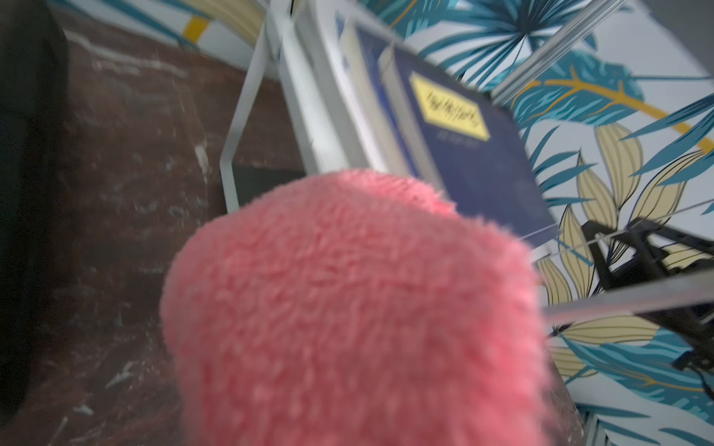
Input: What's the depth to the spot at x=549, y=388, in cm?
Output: I'd estimate 50.6 centimetres.
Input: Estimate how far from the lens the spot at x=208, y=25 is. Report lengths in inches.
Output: 13.1 inches or so.
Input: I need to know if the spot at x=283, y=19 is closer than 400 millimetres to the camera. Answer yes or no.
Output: yes
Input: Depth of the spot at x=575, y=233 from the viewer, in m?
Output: Around 0.585 metres.
